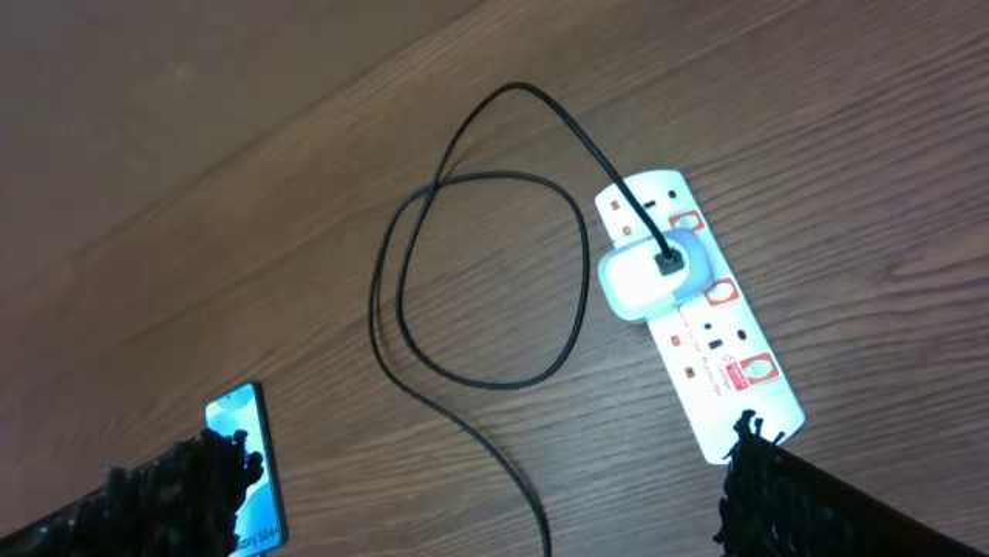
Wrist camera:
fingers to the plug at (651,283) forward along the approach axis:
22.0cm
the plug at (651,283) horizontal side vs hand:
right
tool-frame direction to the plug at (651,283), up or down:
down
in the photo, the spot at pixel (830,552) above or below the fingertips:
below
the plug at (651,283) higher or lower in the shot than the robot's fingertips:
higher
